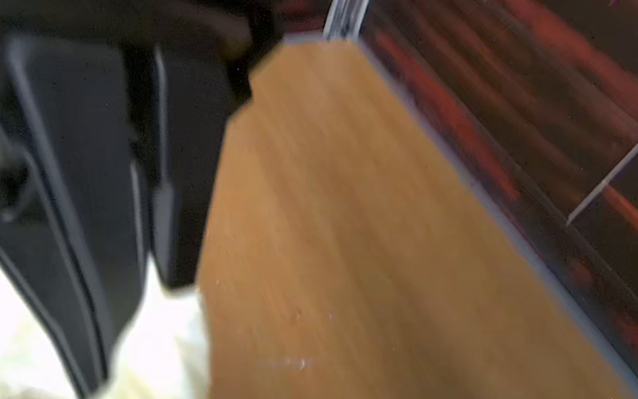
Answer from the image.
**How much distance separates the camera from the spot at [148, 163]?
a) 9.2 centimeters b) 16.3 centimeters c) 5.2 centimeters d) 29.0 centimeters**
a)

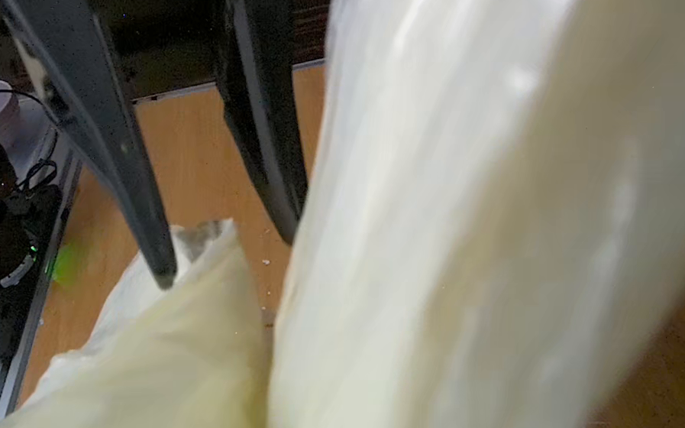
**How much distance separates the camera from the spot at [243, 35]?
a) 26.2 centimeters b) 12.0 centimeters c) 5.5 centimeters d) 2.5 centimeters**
b)

